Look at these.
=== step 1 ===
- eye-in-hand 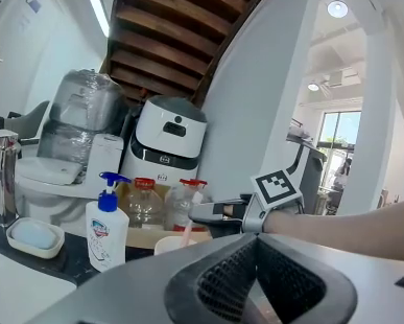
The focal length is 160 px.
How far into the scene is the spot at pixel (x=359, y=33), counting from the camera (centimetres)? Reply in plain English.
The spot at pixel (x=359, y=33) has a depth from the camera of 200.2 cm.
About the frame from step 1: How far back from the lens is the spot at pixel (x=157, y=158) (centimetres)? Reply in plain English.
The spot at pixel (x=157, y=158) lies at roughly 117.8 cm from the camera.
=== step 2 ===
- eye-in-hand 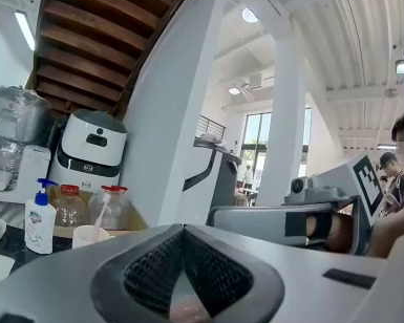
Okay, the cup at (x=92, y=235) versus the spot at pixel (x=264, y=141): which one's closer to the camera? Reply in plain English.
In the comparison between the cup at (x=92, y=235) and the spot at pixel (x=264, y=141), the closer to the camera is the cup at (x=92, y=235).
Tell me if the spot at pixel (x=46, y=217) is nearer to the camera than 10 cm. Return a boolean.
false
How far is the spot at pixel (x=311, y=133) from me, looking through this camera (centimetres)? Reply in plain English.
The estimated depth of the spot at pixel (x=311, y=133) from the camera is 542.9 cm.
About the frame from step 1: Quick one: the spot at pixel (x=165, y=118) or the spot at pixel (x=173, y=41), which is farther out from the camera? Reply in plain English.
Of the spot at pixel (x=173, y=41) and the spot at pixel (x=165, y=118), the camera is farther from the spot at pixel (x=173, y=41).
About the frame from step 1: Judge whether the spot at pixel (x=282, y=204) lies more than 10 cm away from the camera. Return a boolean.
true
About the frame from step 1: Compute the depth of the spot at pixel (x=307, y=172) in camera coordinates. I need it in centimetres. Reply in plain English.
The camera sees the spot at pixel (x=307, y=172) at a depth of 99.6 cm.
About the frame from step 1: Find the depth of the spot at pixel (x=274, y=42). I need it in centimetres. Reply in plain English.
From where the picture was taken, the spot at pixel (x=274, y=42) is about 77.6 cm away.
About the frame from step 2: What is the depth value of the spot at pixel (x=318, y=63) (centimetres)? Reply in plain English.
The spot at pixel (x=318, y=63) is at a depth of 178.8 cm.
